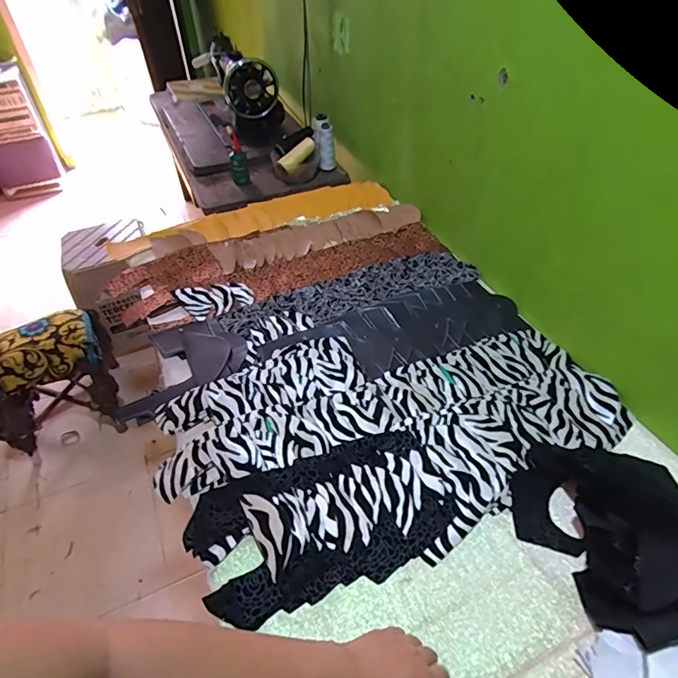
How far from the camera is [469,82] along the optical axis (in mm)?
768

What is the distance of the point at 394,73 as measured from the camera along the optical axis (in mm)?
986

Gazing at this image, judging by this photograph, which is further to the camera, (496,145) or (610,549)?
(496,145)

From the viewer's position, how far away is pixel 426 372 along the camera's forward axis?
0.70m

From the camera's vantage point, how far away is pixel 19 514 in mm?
1374

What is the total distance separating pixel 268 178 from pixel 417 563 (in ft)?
3.58

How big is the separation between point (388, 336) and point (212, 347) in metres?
0.29

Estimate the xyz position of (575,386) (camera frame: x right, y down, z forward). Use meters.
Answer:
(0.357, 0.072, 0.687)

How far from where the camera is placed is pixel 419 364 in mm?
717

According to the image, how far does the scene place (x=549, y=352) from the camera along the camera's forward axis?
0.75 meters

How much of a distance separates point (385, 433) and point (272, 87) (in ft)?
3.51

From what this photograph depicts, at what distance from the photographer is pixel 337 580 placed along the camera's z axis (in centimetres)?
51.7

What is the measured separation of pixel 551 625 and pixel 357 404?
1.119 feet

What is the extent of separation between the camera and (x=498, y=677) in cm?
45.4

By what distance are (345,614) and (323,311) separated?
478mm

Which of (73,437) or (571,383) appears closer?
(571,383)

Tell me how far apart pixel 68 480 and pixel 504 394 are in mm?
1432

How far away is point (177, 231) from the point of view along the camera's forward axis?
1007 mm

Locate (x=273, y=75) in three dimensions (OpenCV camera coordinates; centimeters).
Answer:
(-18.0, -72.6, 125.7)

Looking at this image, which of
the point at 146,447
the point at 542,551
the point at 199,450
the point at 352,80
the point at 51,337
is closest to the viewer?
the point at 542,551

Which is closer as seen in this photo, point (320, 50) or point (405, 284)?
point (405, 284)

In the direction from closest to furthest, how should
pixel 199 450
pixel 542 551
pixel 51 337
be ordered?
1. pixel 542 551
2. pixel 199 450
3. pixel 51 337

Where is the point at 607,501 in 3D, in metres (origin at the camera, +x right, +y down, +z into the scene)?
(0.311, 0.188, 0.527)
